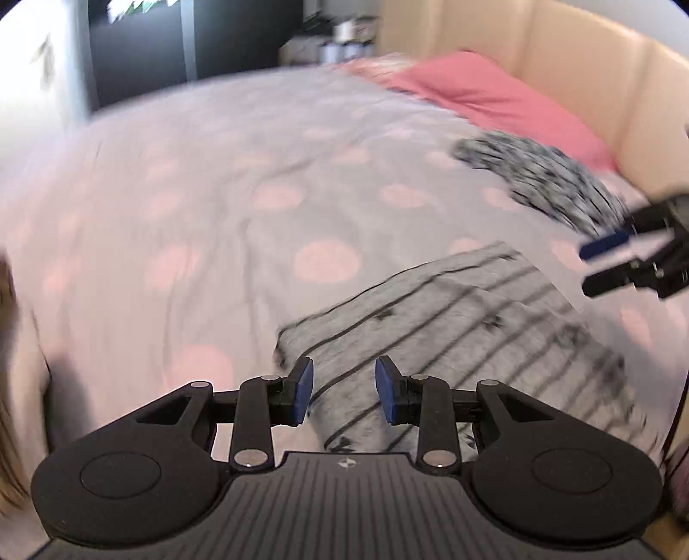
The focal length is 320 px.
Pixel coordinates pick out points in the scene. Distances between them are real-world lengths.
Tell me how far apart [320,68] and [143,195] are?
1.237 m

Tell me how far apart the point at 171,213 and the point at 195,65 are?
2.065 m

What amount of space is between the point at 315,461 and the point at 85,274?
39.4 cm

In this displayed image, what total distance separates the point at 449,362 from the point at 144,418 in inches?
7.67

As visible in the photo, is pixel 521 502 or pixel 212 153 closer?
pixel 521 502

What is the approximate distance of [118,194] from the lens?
42.5 centimetres

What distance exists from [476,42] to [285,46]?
1361mm

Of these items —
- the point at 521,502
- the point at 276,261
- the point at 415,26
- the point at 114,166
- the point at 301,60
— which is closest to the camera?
the point at 521,502

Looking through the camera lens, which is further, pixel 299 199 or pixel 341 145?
pixel 341 145

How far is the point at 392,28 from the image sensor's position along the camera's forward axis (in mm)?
1267

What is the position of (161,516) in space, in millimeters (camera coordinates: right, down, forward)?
(-32, 40, 39)

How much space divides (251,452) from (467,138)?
0.798 metres

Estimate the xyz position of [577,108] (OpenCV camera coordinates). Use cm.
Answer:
(78.5, -61.1, 75.4)

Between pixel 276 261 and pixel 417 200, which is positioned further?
pixel 417 200

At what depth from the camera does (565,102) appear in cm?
78.5

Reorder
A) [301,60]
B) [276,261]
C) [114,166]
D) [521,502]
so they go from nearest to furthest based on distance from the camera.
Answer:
[521,502], [276,261], [114,166], [301,60]

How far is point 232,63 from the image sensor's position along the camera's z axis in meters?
1.763

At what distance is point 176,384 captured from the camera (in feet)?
0.737

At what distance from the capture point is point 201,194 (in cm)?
42.1

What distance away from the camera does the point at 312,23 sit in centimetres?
164.9

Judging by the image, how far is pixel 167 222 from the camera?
372mm

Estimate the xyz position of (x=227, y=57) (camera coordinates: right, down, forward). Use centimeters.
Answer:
(-83.4, -161.4, 171.1)

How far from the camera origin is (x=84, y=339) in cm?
23.8
